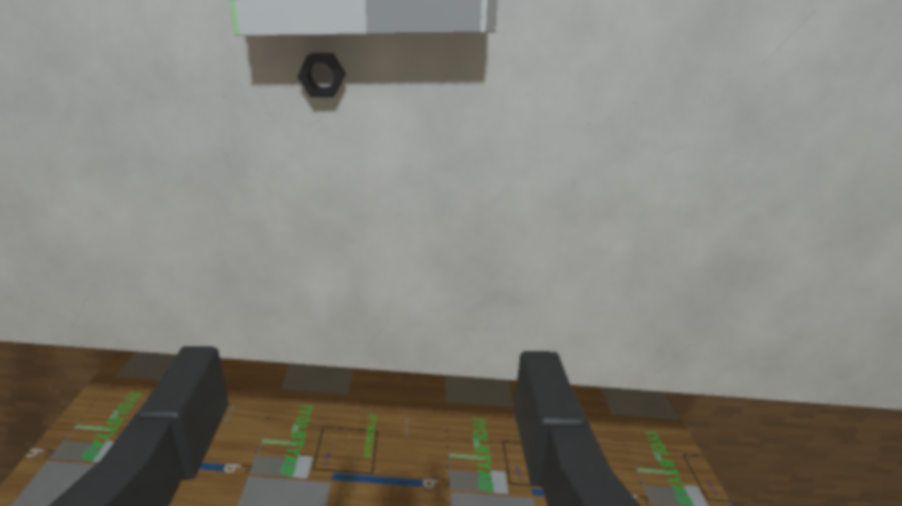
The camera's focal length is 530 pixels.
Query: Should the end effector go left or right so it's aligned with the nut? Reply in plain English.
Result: Going by the photo, left.
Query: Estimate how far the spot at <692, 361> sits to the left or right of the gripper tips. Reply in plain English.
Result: 23.7 cm to the right, roughly.
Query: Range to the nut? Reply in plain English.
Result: 33.8 cm from the camera.
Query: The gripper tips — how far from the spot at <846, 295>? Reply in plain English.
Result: That's about 44.7 cm.
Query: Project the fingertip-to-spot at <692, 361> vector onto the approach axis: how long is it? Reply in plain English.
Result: About 26.4 cm, forward only.
